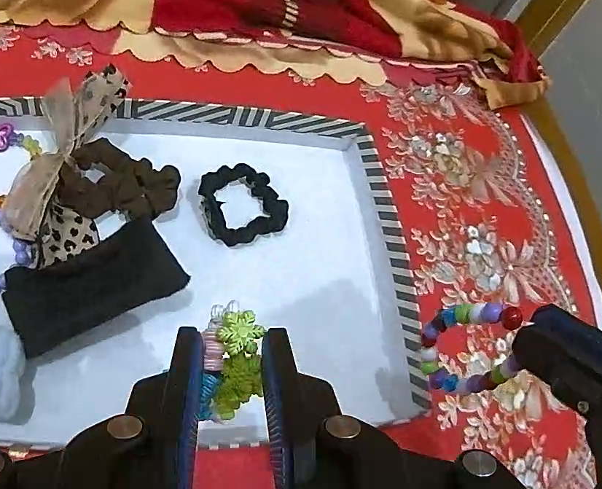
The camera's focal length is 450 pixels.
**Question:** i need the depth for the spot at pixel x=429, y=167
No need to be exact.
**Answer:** around 42 centimeters

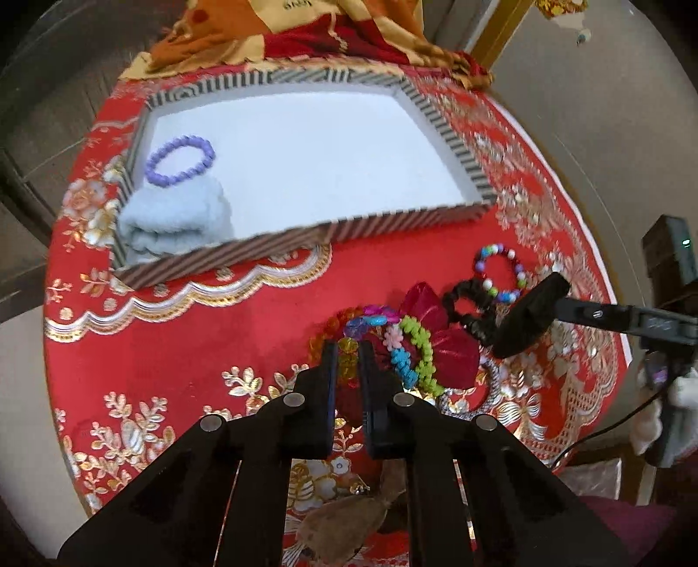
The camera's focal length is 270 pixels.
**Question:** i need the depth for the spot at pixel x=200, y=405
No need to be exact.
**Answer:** around 15 centimeters

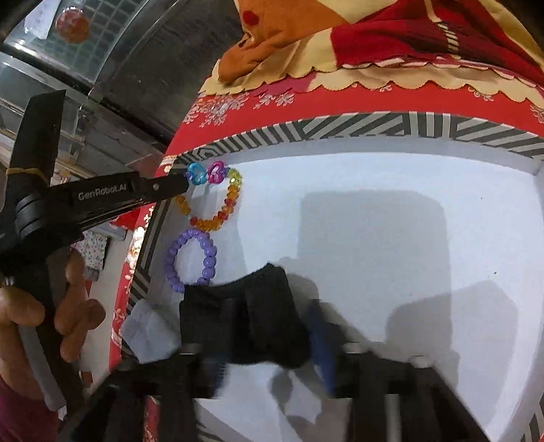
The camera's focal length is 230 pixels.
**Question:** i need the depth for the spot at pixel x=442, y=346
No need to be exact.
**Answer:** around 8 centimeters

